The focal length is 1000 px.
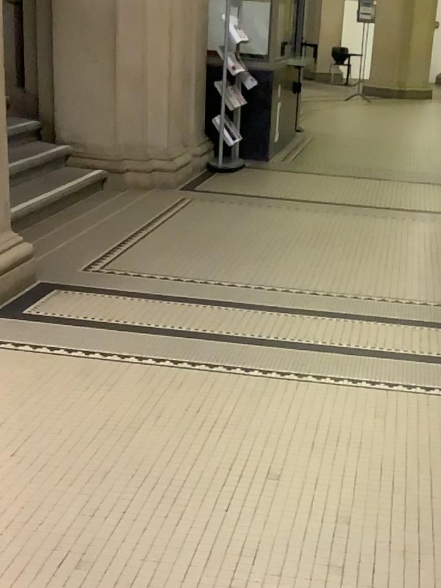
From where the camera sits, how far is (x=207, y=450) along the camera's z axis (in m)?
3.52

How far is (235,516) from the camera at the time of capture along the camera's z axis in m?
3.06

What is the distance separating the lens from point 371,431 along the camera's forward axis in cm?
373

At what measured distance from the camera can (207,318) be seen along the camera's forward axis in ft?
16.4

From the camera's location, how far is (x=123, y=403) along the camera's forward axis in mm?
3905

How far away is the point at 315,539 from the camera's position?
2.93 meters

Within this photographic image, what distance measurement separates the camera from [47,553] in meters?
2.79

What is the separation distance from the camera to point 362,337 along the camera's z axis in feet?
15.8
